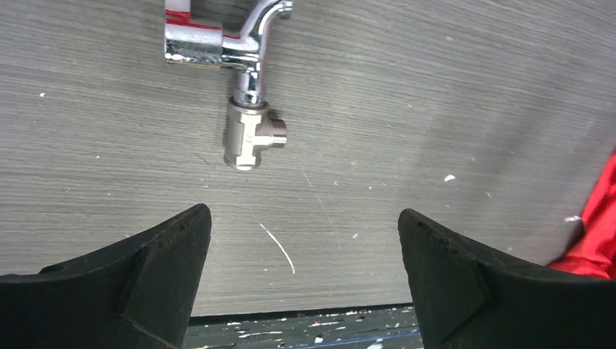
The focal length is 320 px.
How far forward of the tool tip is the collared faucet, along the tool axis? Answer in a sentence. Along where the gripper points, the separation between its tips and the collared faucet is 7.1 cm.
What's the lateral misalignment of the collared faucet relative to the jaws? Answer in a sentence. The off-center distance of the collared faucet from the gripper centerline is 5.3 cm to the left.
